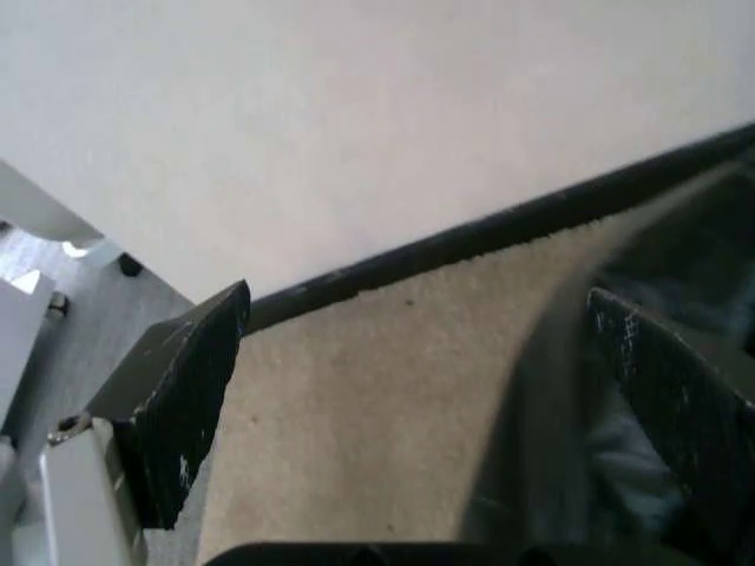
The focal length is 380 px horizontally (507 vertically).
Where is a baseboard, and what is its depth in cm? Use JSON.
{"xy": [622, 189], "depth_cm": 41.8}
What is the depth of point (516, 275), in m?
0.47
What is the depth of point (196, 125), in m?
0.38
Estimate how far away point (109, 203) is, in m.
0.47
